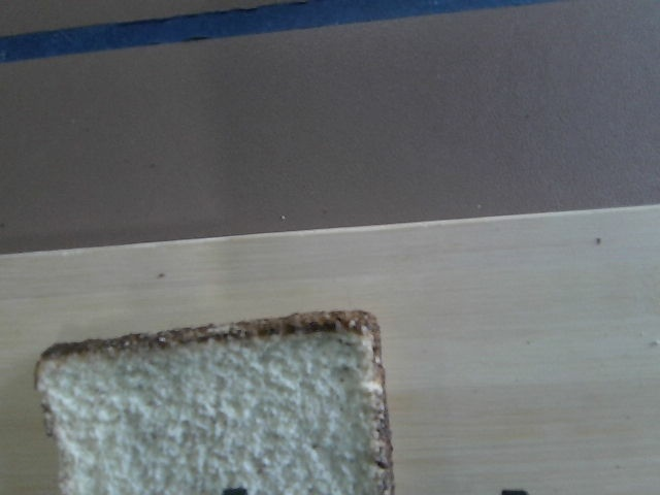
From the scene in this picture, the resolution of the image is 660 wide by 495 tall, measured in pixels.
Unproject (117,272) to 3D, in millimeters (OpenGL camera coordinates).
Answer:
(-74, -9, -164)

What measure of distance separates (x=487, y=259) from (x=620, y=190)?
0.055 metres

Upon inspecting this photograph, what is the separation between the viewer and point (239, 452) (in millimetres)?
156

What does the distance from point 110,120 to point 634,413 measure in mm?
207

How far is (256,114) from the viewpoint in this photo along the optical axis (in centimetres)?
17.5

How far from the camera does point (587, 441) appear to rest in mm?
151

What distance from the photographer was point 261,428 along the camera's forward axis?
15.5cm

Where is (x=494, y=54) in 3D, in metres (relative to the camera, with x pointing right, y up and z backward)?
(0.058, 0.068, -0.169)

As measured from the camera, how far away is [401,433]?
155mm

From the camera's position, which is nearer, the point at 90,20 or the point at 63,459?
the point at 63,459

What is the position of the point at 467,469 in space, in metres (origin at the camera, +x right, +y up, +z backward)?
(0.044, -0.072, -0.153)

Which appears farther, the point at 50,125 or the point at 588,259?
the point at 50,125

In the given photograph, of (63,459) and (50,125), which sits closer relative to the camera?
(63,459)

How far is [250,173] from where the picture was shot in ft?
0.574

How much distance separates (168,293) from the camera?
16.2 cm

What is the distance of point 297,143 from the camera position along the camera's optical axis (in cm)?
17.4

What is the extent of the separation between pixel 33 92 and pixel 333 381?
156 mm

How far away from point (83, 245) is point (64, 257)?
0.044 ft

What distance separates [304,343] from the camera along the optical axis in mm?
154

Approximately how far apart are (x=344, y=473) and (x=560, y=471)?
0.069m
